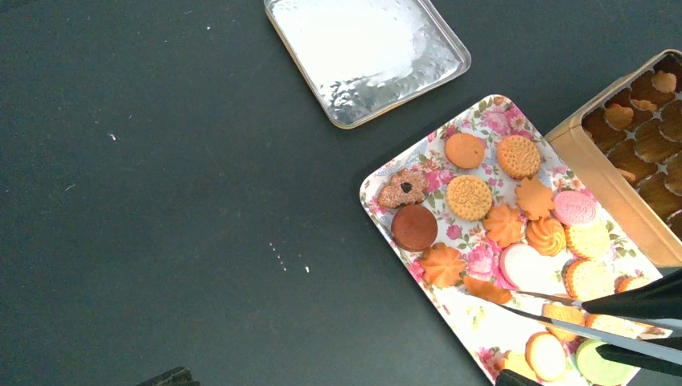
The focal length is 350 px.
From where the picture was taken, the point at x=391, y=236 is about 33.3 cm away.
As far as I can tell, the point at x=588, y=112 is 35.0 cm from the camera.
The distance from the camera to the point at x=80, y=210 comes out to 31.5 cm.
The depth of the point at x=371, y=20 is 40.6 cm.
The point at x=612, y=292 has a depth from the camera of 34.5 cm.
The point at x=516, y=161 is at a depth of 36.9 cm.
